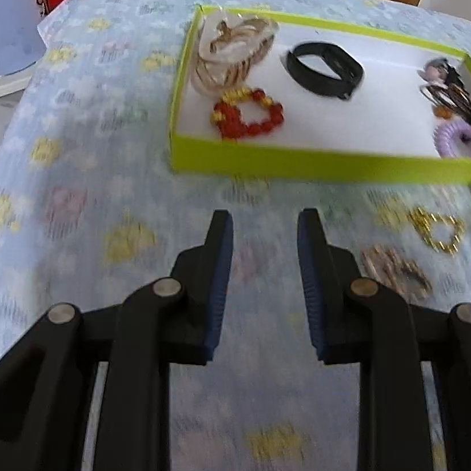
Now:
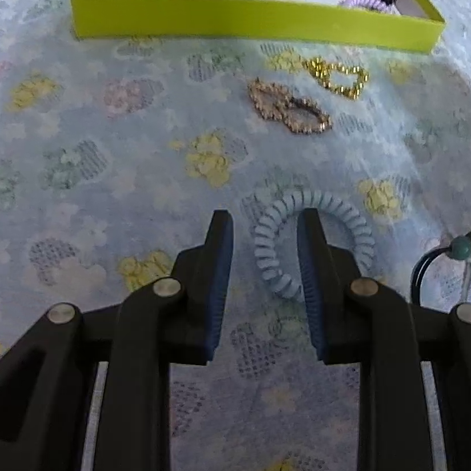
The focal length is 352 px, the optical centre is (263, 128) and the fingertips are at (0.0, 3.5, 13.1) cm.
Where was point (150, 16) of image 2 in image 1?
[258, 164]
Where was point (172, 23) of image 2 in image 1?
[282, 169]
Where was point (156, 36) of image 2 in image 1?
[261, 177]
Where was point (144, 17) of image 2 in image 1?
[253, 163]
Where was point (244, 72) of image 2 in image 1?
[355, 231]
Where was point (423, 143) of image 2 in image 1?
out of view
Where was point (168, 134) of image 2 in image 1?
[287, 308]
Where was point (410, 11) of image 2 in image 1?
out of view
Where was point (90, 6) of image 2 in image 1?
[192, 148]
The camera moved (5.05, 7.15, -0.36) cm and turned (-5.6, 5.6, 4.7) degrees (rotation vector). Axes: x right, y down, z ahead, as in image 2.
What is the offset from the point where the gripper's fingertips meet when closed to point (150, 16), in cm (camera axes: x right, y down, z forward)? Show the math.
Same point in image 1: (258, 164)
Lens distortion: too large to triangulate
Estimated depth ≈ 20.6 cm
Right of the camera ≈ -7.2 cm
Down from the camera ≈ -7.1 cm
Offset = (right, down, depth) − fingertips = (-7.2, -7.1, 20.6) − (0.0, 3.5, 13.1) = (-7.2, -10.6, 7.5) cm
Between the fingers? no
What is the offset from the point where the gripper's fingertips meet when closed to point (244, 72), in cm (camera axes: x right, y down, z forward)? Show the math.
Same point in image 1: (355, 231)
Lens distortion: small
With the camera's turn undone = (355, 231) rotated by (5.6, -5.6, -4.7) degrees = (324, 187)
Parallax in y = 187 − 72 = 115 px
Pixels from centre = 187 − 128 = 59 px
Depth = (focal length × move down − pixels from centre × move ahead) ÷ parallax = (352 × 7.15 − 59 × (-0.36)) ÷ 115 = (2516.8 − (-21.24)) ÷ 115 = 2538.04 ÷ 115 = 22.1 cm
Right of the camera = (x − centre x) × depth ÷ focal length = (244 − 263) × 22.1 ÷ 352 = -1.2 cm
Down from the camera = (y − centre y) × depth ÷ focal length = (72 − 128) × 22.1 ÷ 352 = -3.5 cm
Offset = (right, down, depth) − fingertips = (-1.2, -3.5, 22.1) − (0.0, 3.5, 13.1) = (-1.2, -7.0, 9.0) cm
Between the fingers? no
